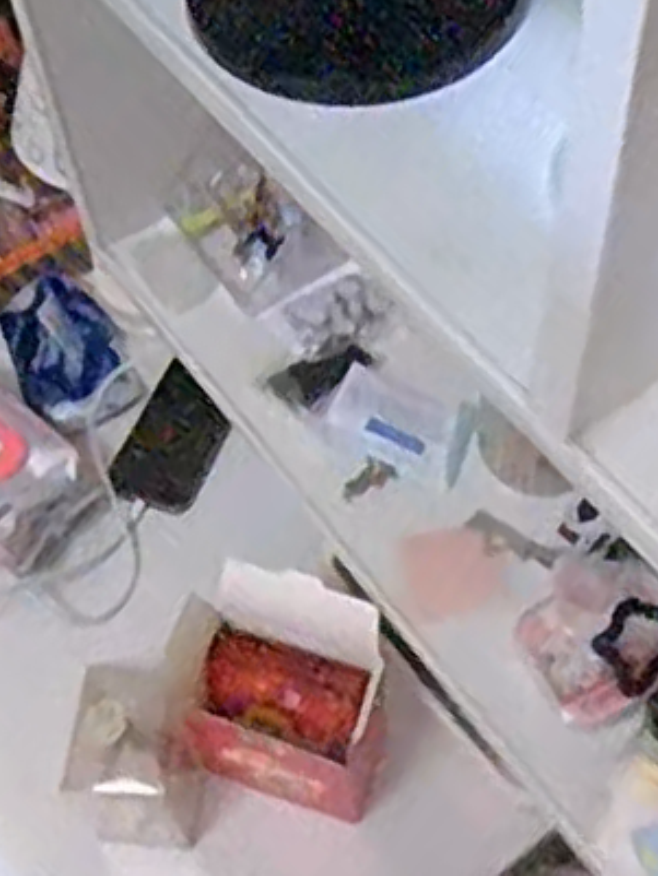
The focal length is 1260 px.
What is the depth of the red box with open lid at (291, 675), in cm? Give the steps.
Opposite edges: (291, 571), (293, 805)
Actual span ≈ 17.0 cm
Span in pixels = √((293 - 291)² + (805 - 571)²) = 234 px
Depth = focal length · actual span / span in pixels = 1260 · 17.0 / 234 = 91.5 cm
